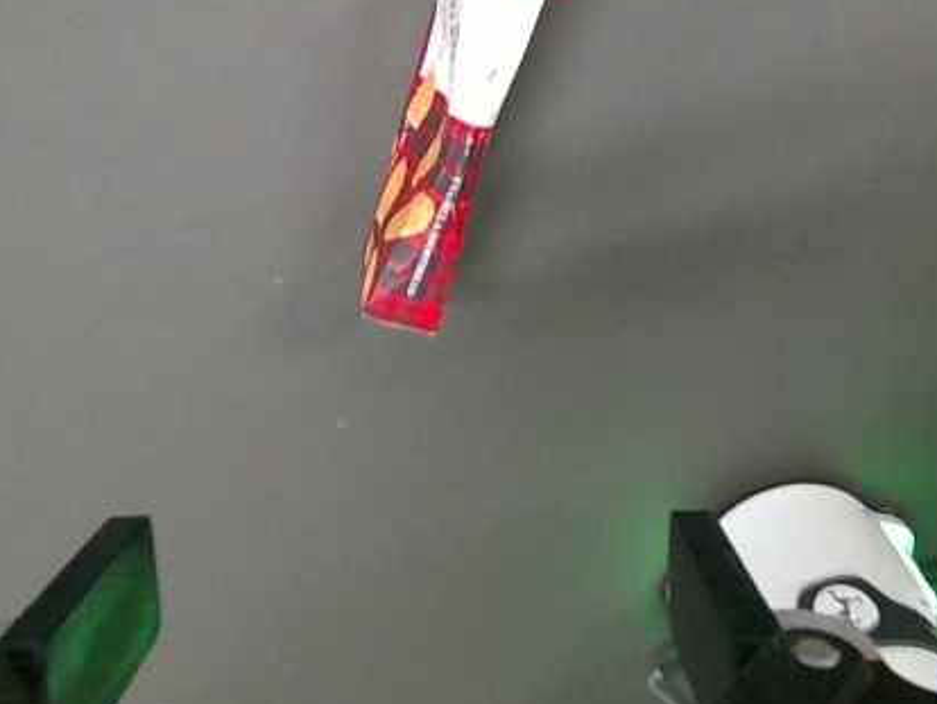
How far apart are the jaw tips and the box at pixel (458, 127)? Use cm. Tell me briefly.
The separation between the fingertips and the box at pixel (458, 127) measures 28.6 cm.

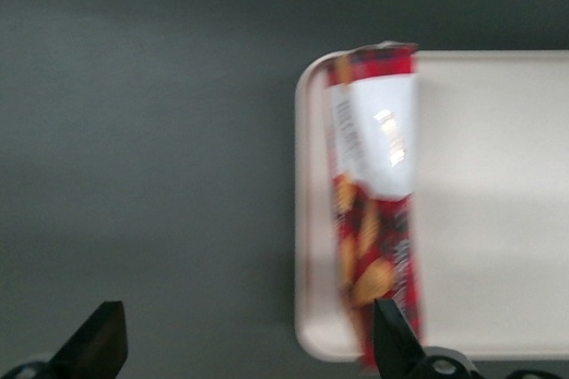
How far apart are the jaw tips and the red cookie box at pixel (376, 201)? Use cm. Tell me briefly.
The separation between the fingertips and the red cookie box at pixel (376, 201) measures 13.8 cm.

